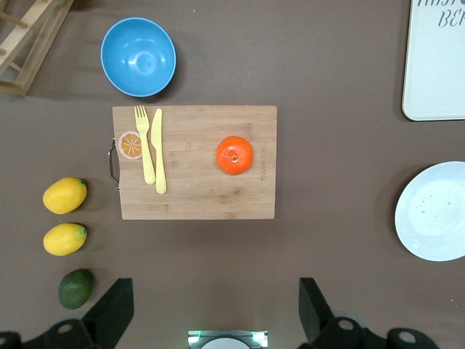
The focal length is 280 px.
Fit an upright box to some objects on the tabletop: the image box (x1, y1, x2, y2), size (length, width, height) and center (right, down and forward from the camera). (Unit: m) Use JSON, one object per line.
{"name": "blue bowl", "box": [101, 17, 177, 97], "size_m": [0.131, 0.128, 0.048], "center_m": [-0.173, -0.217, 0.536]}
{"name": "yellow lemon", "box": [43, 177, 87, 214], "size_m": [0.076, 0.062, 0.059], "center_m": [-0.334, 0.039, 0.579]}
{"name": "yellow lemon", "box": [43, 223, 87, 256], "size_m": [0.075, 0.060, 0.059], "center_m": [-0.346, 0.130, 0.597]}

